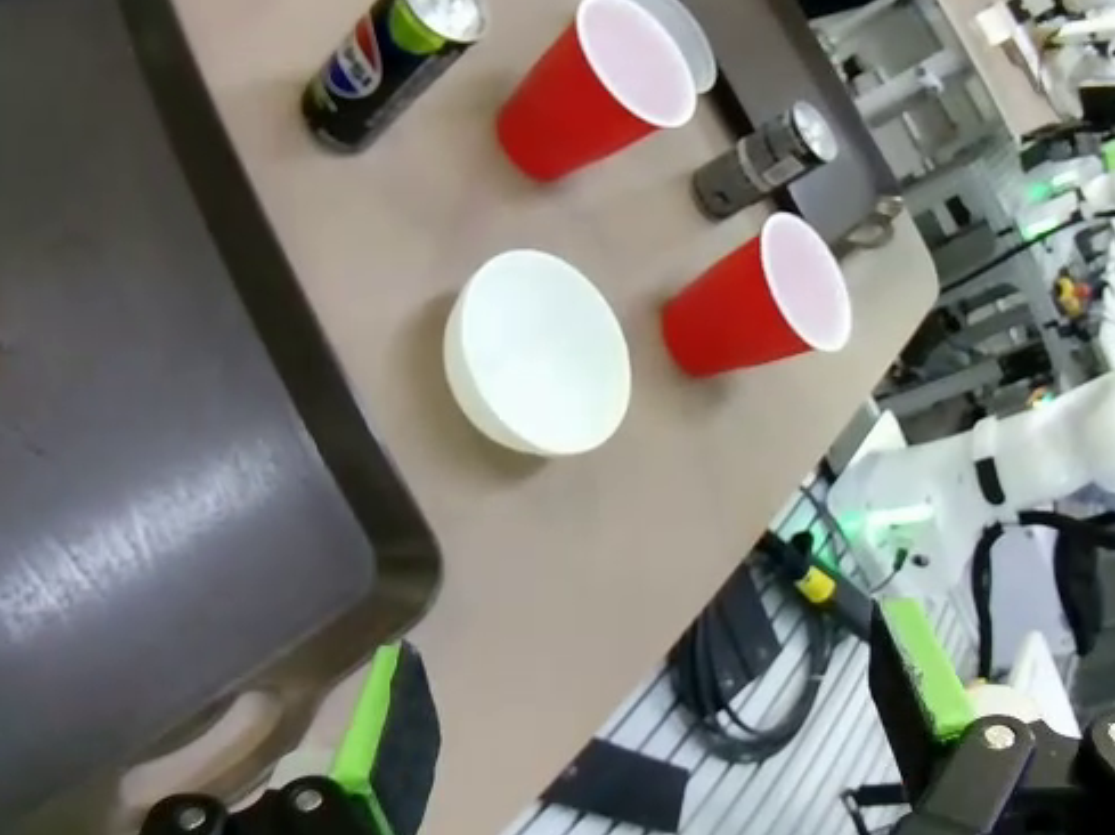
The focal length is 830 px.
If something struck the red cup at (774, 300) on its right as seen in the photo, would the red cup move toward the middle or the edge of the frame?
the middle
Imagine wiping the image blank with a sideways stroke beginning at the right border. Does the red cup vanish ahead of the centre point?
yes
